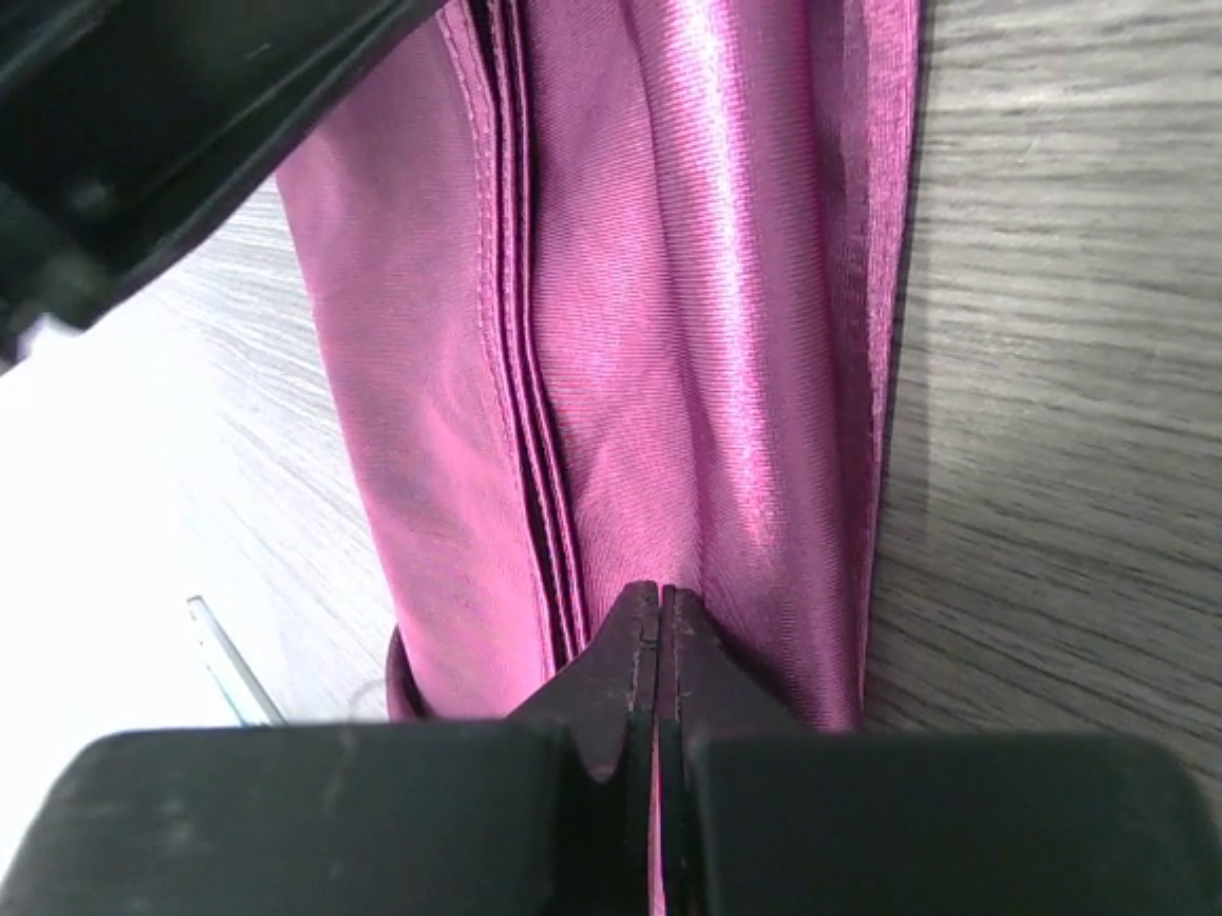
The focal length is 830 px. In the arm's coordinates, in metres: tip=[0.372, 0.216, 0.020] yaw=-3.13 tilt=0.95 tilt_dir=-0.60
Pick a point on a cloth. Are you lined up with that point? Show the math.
Cloth: pixel (598, 226)
Where the gripper would land, going straight down: (691, 593)
Error right in the image ≈ -0.011 m
Error up in the image ≈ 0.065 m
Image right, in the arm's axes = (cos(yaw), sin(yaw)) = (cos(-3.13), sin(-3.13)) = (-1.000, -0.012)
Image up, in the arm's axes = (-sin(yaw), cos(yaw)) = (0.012, -1.000)
Move = error right × image right + error up × image up = -0.011 × (-1.000, -0.012) + 0.065 × (0.012, -1.000) = (0.012, -0.065) m
Goal = tip + move = (0.372, 0.216) + (0.012, -0.065) = (0.384, 0.151) m
Distance to move = √(0.012² + (-0.065)²) = 0.066 m
Lined up (within 0.02 m)? 0.066 ≥ 0.02, so no
